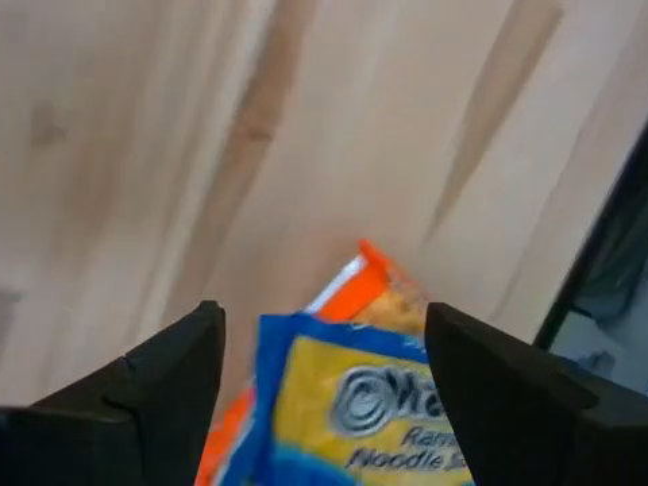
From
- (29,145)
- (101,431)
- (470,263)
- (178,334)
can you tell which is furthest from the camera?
(470,263)

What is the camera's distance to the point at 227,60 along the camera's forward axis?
0.434ft

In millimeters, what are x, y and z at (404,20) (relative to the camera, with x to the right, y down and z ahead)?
(29, -80, 159)

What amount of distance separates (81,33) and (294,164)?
2.95 inches

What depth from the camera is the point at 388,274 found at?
0.162 meters

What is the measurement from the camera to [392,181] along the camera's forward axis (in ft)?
0.591

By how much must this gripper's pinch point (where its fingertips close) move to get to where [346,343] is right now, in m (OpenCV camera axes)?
(0.004, 0.008, 0.014)

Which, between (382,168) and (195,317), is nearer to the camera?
(195,317)

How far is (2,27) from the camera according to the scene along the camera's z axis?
0.335 ft

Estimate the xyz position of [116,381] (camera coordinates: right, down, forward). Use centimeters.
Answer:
(-3.1, 2.1, 6.3)

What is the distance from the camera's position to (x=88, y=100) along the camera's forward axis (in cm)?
11.7

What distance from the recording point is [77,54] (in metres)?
0.112

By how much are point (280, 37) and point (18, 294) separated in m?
0.113

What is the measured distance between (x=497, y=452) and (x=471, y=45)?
0.155 metres

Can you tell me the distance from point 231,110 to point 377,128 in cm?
5.8

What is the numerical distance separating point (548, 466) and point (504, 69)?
6.69 inches

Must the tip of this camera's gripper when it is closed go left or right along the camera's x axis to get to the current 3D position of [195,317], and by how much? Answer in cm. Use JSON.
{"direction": "left", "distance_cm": 2.9}

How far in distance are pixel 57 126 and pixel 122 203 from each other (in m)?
0.027

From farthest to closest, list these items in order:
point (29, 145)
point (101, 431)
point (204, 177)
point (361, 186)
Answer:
point (361, 186)
point (204, 177)
point (29, 145)
point (101, 431)

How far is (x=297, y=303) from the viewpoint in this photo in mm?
176

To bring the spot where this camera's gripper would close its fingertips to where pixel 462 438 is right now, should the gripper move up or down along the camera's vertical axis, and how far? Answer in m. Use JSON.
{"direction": "down", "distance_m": 0.020}

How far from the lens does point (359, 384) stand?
0.130 meters

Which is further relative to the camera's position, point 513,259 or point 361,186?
point 513,259

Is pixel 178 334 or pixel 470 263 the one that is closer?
pixel 178 334

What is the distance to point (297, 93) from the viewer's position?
5.81 inches

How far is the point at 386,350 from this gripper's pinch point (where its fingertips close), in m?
0.032

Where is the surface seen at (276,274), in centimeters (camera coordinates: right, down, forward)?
(-1.9, 1.2, 16.6)
